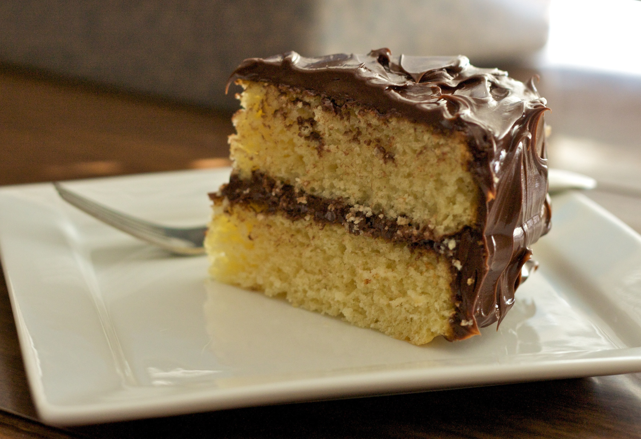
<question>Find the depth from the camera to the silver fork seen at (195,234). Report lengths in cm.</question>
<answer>34.8cm.</answer>
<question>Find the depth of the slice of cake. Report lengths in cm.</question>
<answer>28.8cm.</answer>
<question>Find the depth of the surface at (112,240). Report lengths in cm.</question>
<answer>34.4cm.</answer>
